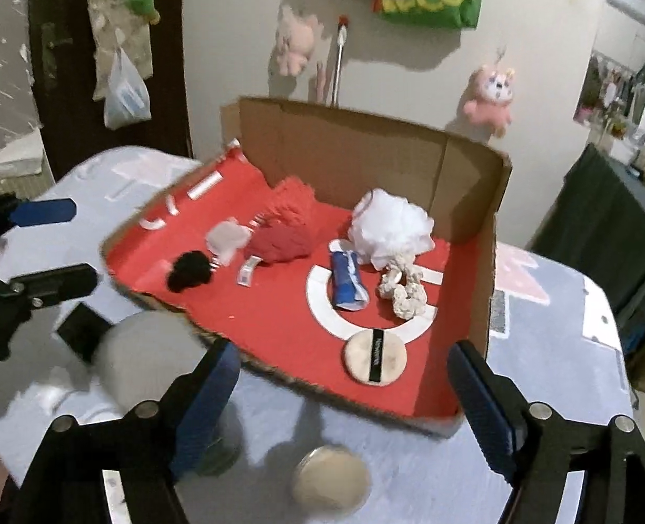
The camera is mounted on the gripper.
Point (426, 429) has a depth from the camera of 20.6 cm.
Point (141, 502) appears at a camera distance of 4.4 cm.
Point (575, 365) sits 26.0 cm from the camera.
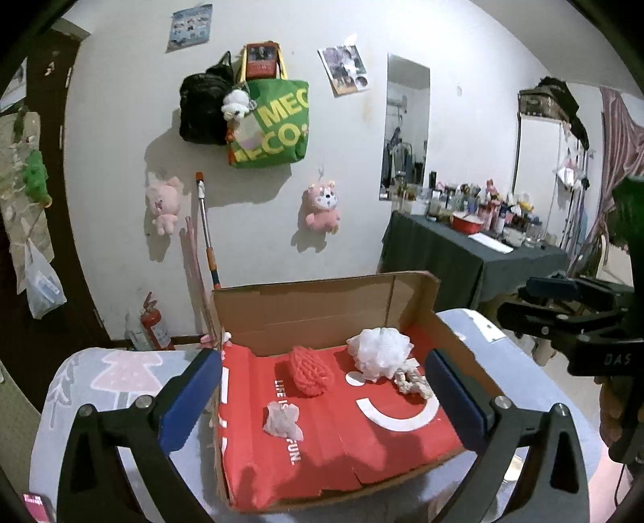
Point (310, 74) has a depth from the camera of 86.3 cm.
Point (482, 103) appears at a camera distance of 111.0 cm.
Point (340, 152) sits 110.2 cm from the camera.
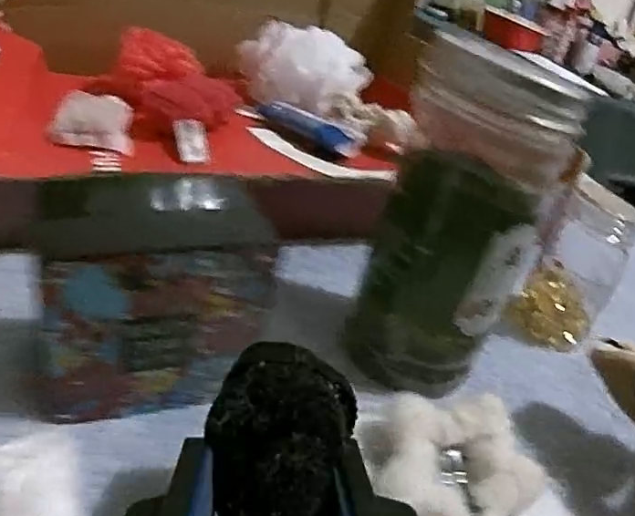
Point (106, 463) has a depth from the camera of 15.1 cm.
Point (36, 12) appears at a camera distance of 37.1 cm.
Point (418, 347) sits 20.1 cm from the camera.
